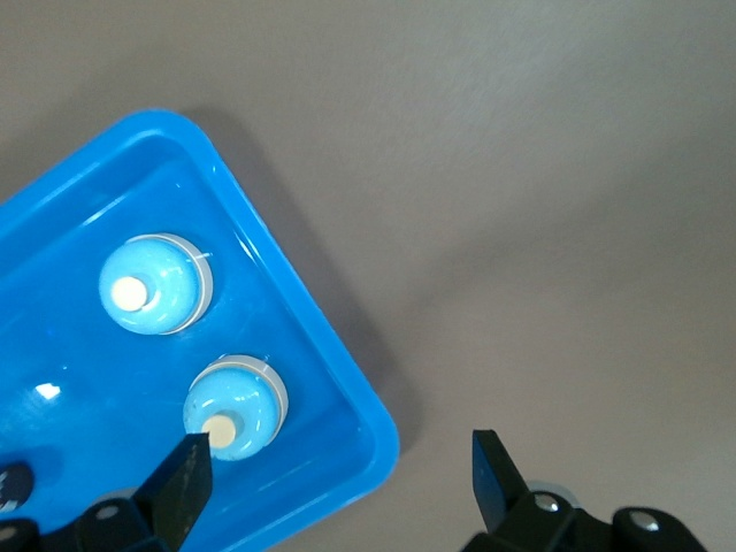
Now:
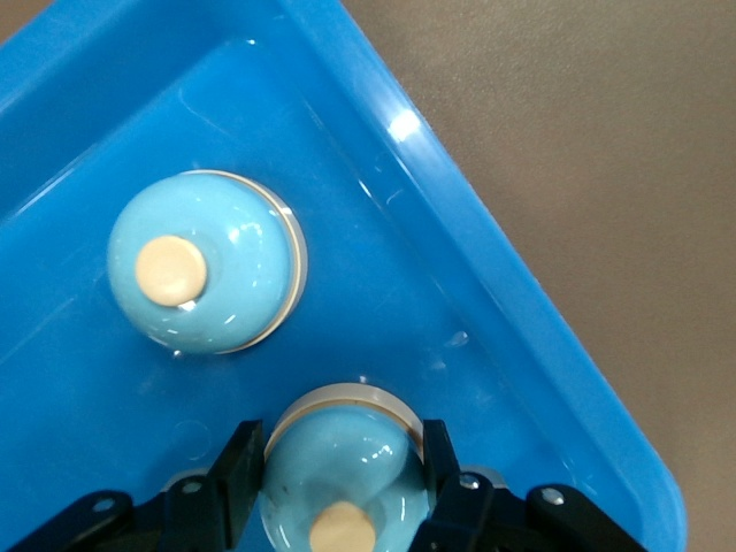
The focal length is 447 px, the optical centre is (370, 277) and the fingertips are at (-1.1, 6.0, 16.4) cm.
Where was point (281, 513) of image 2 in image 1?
[191, 417]
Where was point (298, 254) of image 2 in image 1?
[203, 282]
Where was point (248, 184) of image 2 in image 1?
[177, 244]
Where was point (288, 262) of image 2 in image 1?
[196, 287]
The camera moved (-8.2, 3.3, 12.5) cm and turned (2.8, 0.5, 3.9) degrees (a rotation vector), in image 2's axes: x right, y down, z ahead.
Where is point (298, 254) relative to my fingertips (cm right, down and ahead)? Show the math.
Match in image 1: (203, 282)
Lens distortion: small
Corrected for the turn = (203, 282) rotated by (-2.8, -0.5, -3.9) degrees = (200, 315)
Parallax in x = 200 - 298 = -98 px
Pixels from centre = 200 - 370 = -170 px
Depth = (focal length × move right - pixels from centre × move ahead) / parallax = (447 × (-8.2) - (-170) × 12.5) / (-98) = (-3665.4 - (-2125)) / (-98) = -1540.4 / (-98) = 15.7 cm
Right of the camera = (x - centre x) × depth / focal length = (298 - 370) × 15.7 / 447 = -2.5 cm
Down from the camera = (y - centre y) × depth / focal length = (254 - 277) × 15.7 / 447 = -0.8 cm
From the fingertips = (right, down, depth) - fingertips = (-2.5, -0.8, 15.7) - (-1.1, 6.0, 16.4) = (-1.4, -6.8, -0.7) cm
Would the fingertips close on that exact spot? no
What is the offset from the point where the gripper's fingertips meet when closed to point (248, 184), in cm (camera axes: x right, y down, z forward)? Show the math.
Match in image 1: (177, 244)
Lens distortion: small
Corrected for the turn = (177, 244) rotated by (-2.8, -0.5, -3.9) degrees = (172, 279)
Parallax in y = 279 - 184 = 95 px
Pixels from centre = 279 - 277 = 2 px
Depth = (focal length × move down - pixels from centre × move ahead) / parallax = (447 × 3.3 - 2 × 12.5) / 95 = (1475.1 - 25) / 95 = 1450.1 / 95 = 15.3 cm
Right of the camera = (x - centre x) × depth / focal length = (248 - 370) × 15.3 / 447 = -4.2 cm
Down from the camera = (y - centre y) × depth / focal length = (184 - 277) × 15.3 / 447 = -3.2 cm
From the fingertips = (right, down, depth) - fingertips = (-4.2, -3.2, 15.3) - (-1.1, 6.0, 16.4) = (-3.1, -9.2, -1.1) cm
Would the fingertips close on that exact spot? no
